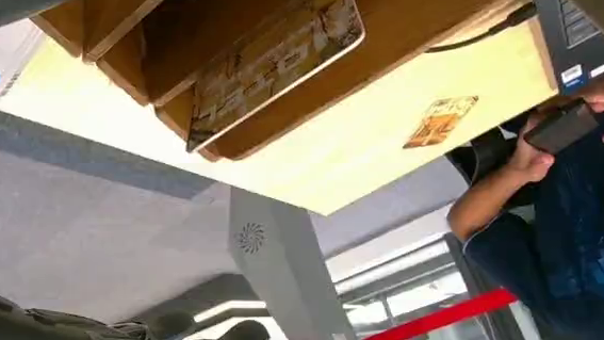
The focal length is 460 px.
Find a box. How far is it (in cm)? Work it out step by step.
Position in the image: (275, 60)
Endpoints: (193, 108), (354, 1)
Apparent size = sqrt((354 - 193)^2 + (108 - 1)^2) = 193 px
Physical size: about 5.5 cm
Depth = focal length * physical size / apparent size = 460 * 5.5 / 193 = 13.1 cm
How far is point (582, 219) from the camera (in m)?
0.656
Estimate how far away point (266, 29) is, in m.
0.139
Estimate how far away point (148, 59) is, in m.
0.169
